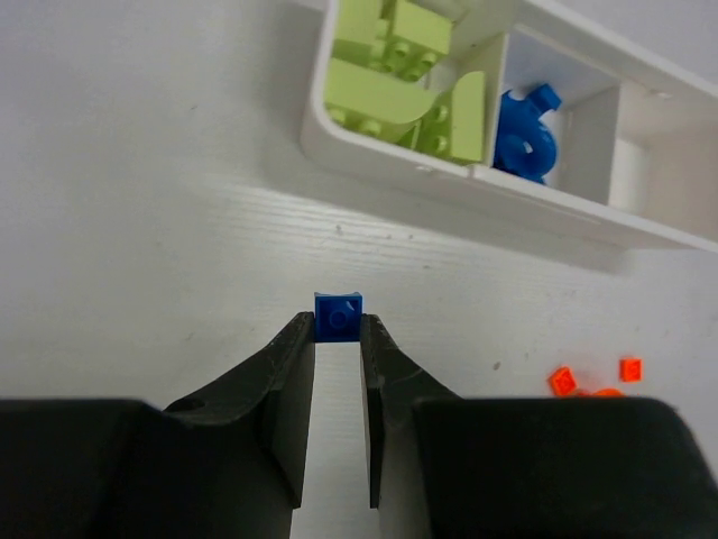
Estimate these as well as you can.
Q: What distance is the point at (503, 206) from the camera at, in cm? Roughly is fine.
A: 24 cm
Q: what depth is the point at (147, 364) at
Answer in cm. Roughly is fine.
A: 20 cm
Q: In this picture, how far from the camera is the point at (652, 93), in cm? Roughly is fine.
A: 26 cm
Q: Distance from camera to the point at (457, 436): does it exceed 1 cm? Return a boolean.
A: True
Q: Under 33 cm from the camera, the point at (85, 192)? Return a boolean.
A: True
